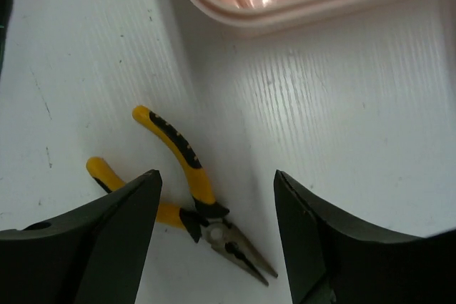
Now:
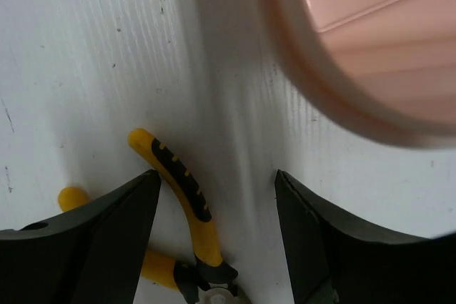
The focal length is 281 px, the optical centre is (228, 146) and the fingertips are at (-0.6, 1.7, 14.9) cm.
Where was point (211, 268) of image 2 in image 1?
[207, 206]
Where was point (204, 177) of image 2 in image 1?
[192, 135]
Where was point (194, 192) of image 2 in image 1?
[185, 147]
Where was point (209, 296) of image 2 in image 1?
[209, 231]
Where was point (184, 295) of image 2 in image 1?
[190, 233]
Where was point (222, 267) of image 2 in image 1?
[216, 205]
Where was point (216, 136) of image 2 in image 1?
[199, 103]
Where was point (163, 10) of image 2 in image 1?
[151, 18]
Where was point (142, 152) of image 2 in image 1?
[143, 119]
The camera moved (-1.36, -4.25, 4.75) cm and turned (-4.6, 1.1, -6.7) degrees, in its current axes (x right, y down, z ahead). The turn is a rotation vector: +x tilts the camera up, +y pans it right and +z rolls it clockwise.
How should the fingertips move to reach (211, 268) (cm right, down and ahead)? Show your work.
Same point in image 1: (207, 206)
Lens distortion: small
With the camera's turn undone = (207, 206) rotated by (4.6, -1.1, 6.7) degrees = (196, 180)
Disparity in y = 180 - 268 = -88 px
Pixels from centre = 180 - 146 = 34 px
Depth = (focal length * move down - pixels from centre * move ahead) / disparity = (281 * (-4.25) - 34 * 4.75) / (-88) = (-1194.25 - 161.5) / (-88) = -1355.75 / (-88) = 15.4 cm
Right of the camera = (x - centre x) * depth / focal length = (211 - 228) * 15.4 / 281 = -0.9 cm
Down from the camera = (y - centre y) * depth / focal length = (268 - 146) * 15.4 / 281 = 6.7 cm
Offset = (right, down, depth) - fingertips = (-0.9, 6.7, 15.4) - (-0.6, 1.7, 14.9) = (-0.3, 5.0, 0.5) cm
Would the fingertips close on that exact spot? no
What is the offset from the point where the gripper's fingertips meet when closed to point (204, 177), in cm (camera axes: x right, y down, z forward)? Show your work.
Same point in image 1: (192, 135)
Lens distortion: small
With the camera's turn undone = (192, 135) rotated by (4.6, -1.1, 6.7) degrees = (189, 108)
Disparity in y = 108 - 177 = -69 px
Pixels from centre = 108 - 146 = -38 px
Depth = (focal length * move down - pixels from centre * move ahead) / disparity = (281 * (-4.25) - (-38) * 4.75) / (-69) = (-1194.25 - (-180.5)) / (-69) = -1013.75 / (-69) = 14.7 cm
Right of the camera = (x - centre x) * depth / focal length = (204 - 228) * 14.7 / 281 = -1.3 cm
Down from the camera = (y - centre y) * depth / focal length = (177 - 146) * 14.7 / 281 = 1.6 cm
Offset = (right, down, depth) - fingertips = (-1.3, 1.6, 14.7) - (-0.6, 1.7, 14.9) = (-0.7, -0.1, -0.2) cm
Would the fingertips close on that exact spot? yes
